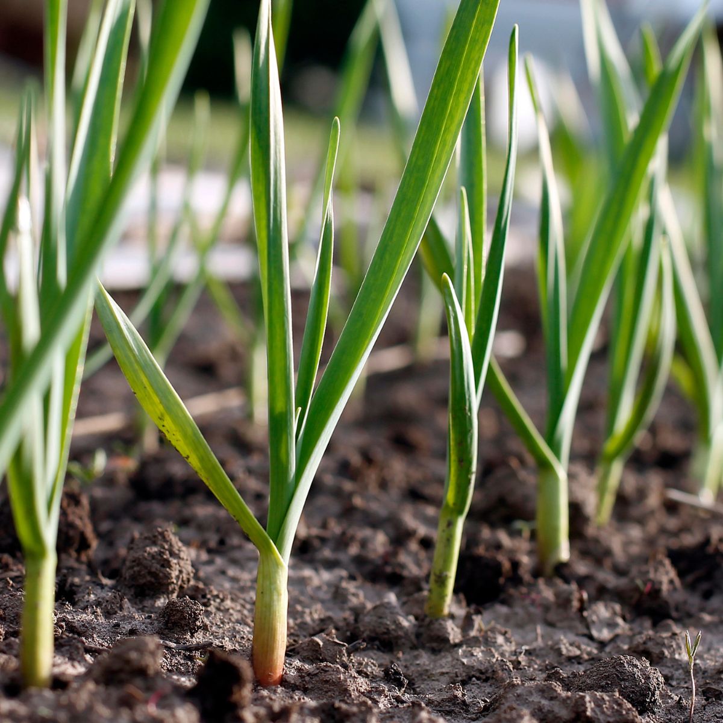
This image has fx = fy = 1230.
[request] The long narrow leaf seen at (618, 225) vs pixel (165, 50): how much deeper into the scene is the first? Tell me briefly.
[reply] The long narrow leaf seen at (618, 225) sits 0.188 m further back.
[request] The curved green leaf seen at (498, 236) vs the pale green stem base seen at (37, 621): how much deeper into the scene is the first? Tell me briefly.
[reply] The curved green leaf seen at (498, 236) sits 0.088 m further back.
[request] Pixel (482, 566) vs pixel (379, 270): how much deeper into the scene is the first? Tell me briefly.
[reply] Pixel (482, 566) sits 0.121 m further back.
[request] How far away does pixel (643, 585) sit from the point where this was shot? Tell me briefly.
[reply] Maybe 0.573 m.
